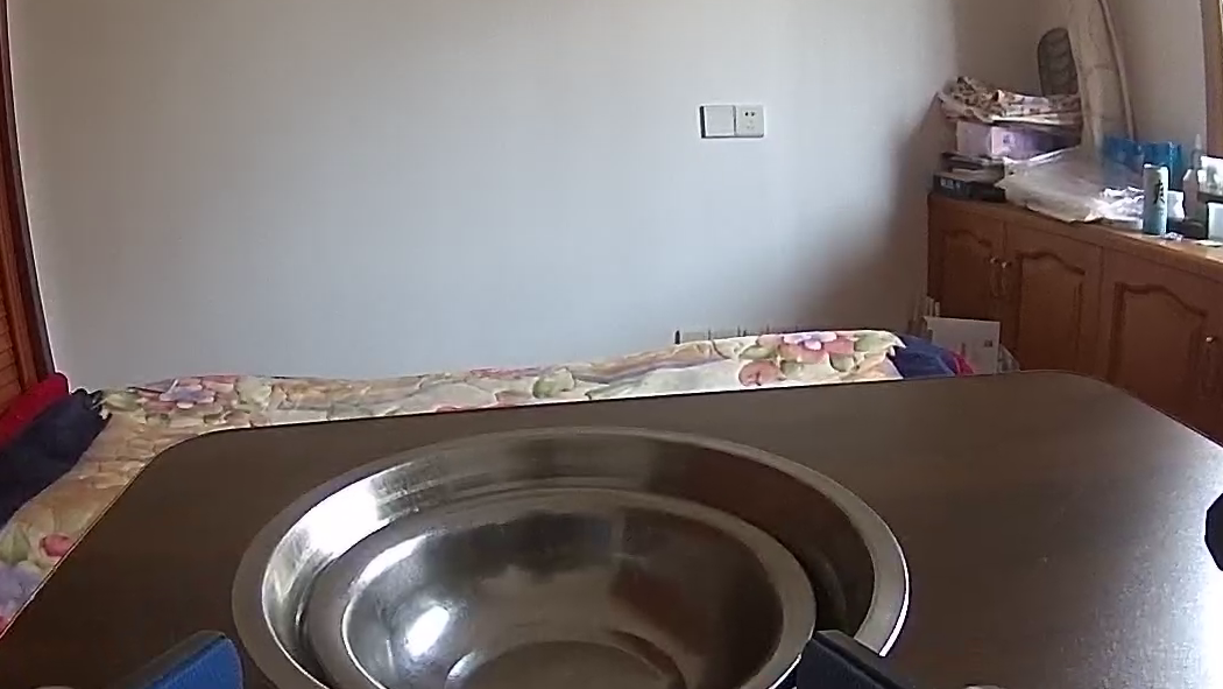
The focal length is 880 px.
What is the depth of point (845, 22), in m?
2.06
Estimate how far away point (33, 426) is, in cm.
113.8
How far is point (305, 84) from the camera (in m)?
2.03
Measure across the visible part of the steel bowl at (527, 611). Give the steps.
Physical size ≈ 13.9 cm
Opposite edges: (304, 611), (814, 611)
Size in the image = 814 − 304 = 510 px
